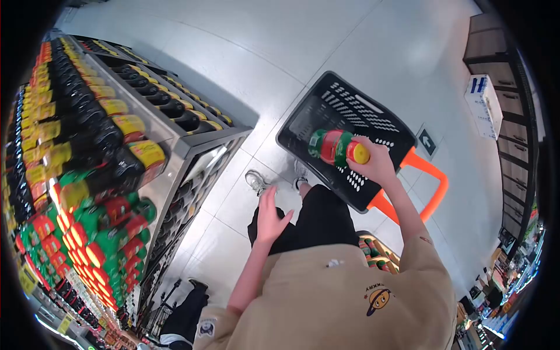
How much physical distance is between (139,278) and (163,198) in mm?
498

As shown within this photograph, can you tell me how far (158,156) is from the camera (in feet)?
1.024

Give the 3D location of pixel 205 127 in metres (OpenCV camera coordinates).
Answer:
(-0.255, -0.191, 0.576)

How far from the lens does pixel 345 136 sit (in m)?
0.398

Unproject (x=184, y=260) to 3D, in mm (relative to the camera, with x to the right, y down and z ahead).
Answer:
(-1071, 898, 1713)

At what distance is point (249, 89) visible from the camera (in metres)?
1.102

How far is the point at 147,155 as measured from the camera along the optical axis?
0.927 feet

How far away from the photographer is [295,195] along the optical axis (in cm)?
124.4

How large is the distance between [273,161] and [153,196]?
0.941 metres

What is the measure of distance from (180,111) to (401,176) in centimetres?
159.3

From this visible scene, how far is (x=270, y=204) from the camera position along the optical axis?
44.6 cm

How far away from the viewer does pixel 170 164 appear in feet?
1.190

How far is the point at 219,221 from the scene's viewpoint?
146.3 centimetres

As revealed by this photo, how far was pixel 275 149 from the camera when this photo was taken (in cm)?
124.7

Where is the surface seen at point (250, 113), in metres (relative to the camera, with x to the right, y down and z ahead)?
(-0.184, -0.466, 1.147)
